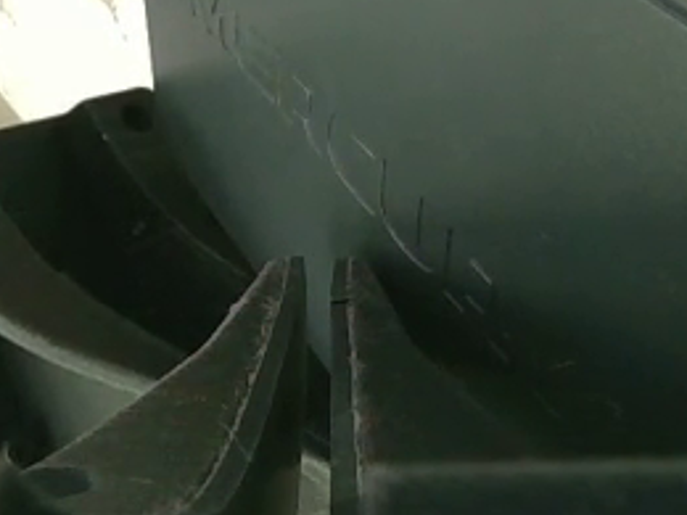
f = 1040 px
From the camera, how far is the spot at <471, 6>?
A. 5.0 cm B. 2.5 cm C. 10.1 cm D. 20.3 cm

C.

The spot at <286, 117> vs the spot at <418, 418>: is the first one nearer the camera?
A. No B. Yes

A.

Which would the camera see as farther away: the spot at <669, 188> or the spot at <434, 122>?
A. the spot at <669, 188> B. the spot at <434, 122>

B.

How far apart are the spot at <669, 188> and the spot at <614, 410> in real space, point to point?
A. 12.3 cm B. 5.8 cm C. 25.9 cm D. 2.7 cm

D.

Compute the depth of the spot at <373, 297> in camera coordinates.
A. 5.2 cm B. 8.0 cm C. 12.5 cm

C.

Estimate the true distance between the spot at <286, 117> and the spot at <434, 122>.
A. 4.4 cm B. 9.8 cm C. 6.6 cm D. 14.5 cm

A.

The spot at <614, 410> is how far from the camera?
A. 18.6 cm B. 10.3 cm

B.

